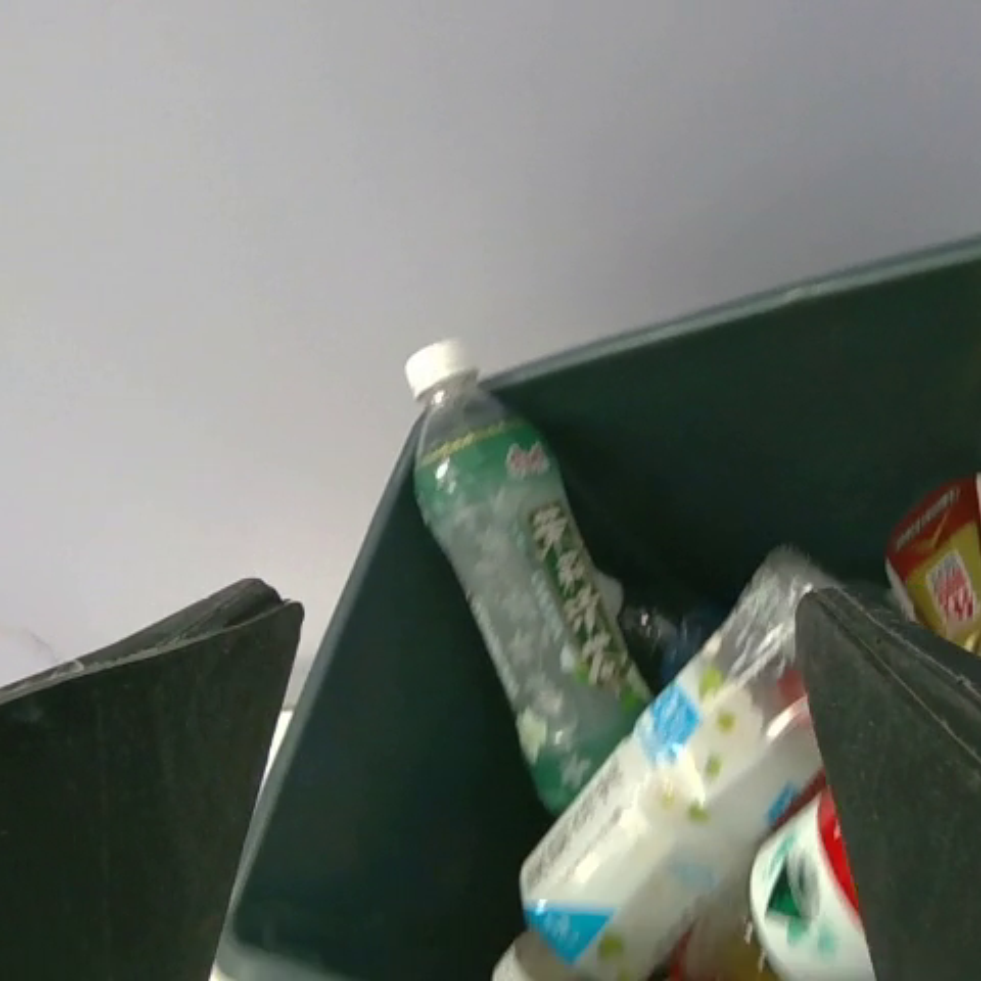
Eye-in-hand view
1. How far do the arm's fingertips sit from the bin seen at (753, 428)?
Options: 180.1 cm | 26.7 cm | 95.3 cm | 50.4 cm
26.7 cm
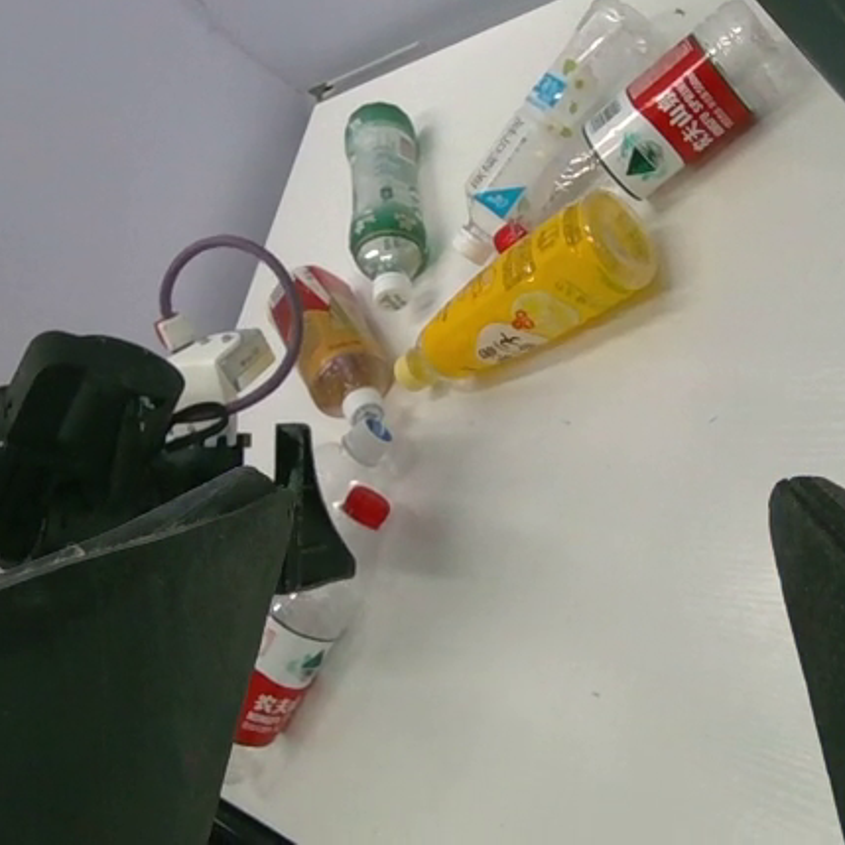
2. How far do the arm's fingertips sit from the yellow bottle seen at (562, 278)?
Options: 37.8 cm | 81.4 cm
37.8 cm
